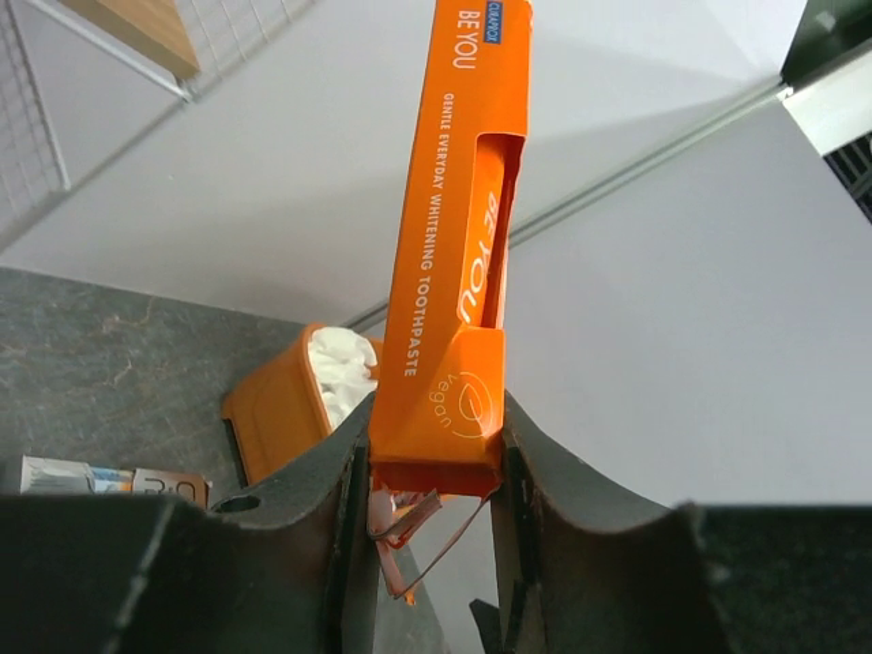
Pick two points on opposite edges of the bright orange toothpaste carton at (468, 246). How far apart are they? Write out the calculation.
Actual span ≈ 2.8 cm
Endpoints: (398, 241), (507, 250)
Span in pixels = √((507 - 398)² + (250 - 241)²) = 109 px
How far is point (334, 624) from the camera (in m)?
0.070
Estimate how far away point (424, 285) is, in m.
0.121
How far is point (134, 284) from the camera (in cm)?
68.2
